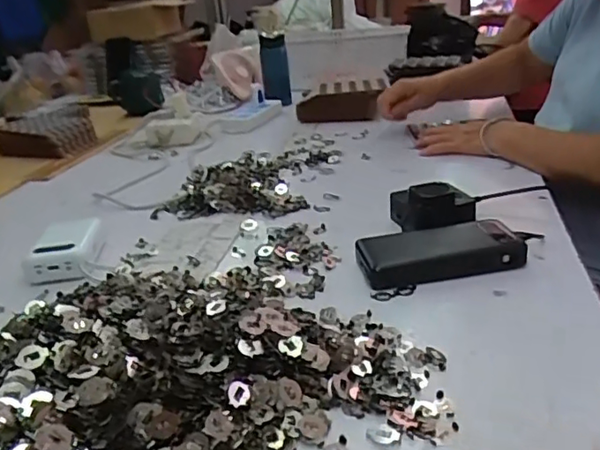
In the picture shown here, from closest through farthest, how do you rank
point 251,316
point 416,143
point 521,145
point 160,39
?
point 251,316
point 521,145
point 416,143
point 160,39

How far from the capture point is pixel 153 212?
0.781 meters

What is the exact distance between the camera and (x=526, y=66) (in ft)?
3.392

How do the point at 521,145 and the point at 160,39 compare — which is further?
the point at 160,39

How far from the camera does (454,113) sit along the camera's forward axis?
1.078 metres

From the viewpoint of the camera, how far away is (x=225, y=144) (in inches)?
45.39

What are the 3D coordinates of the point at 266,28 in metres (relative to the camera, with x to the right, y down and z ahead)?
(-0.115, -0.684, 1.983)

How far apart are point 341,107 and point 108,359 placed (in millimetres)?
864

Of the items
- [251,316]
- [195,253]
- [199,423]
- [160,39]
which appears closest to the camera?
[199,423]

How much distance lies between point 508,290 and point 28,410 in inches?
15.69

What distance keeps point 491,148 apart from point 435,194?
276 mm

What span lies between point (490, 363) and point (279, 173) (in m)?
0.522

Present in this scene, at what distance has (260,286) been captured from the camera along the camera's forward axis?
0.554 metres

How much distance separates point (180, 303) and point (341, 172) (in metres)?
0.480

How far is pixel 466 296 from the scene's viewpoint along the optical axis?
1.690 feet

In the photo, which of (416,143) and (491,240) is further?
(416,143)

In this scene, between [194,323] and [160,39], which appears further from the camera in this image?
[160,39]

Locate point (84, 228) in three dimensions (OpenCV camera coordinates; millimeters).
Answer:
(-257, 5, 679)

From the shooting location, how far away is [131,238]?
70.7 cm

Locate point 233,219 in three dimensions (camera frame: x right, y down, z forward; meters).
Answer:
(-0.086, -0.007, 0.734)

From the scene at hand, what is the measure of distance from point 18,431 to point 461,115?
3.088ft

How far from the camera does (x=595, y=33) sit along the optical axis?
2.811ft

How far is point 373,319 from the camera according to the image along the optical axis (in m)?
0.492
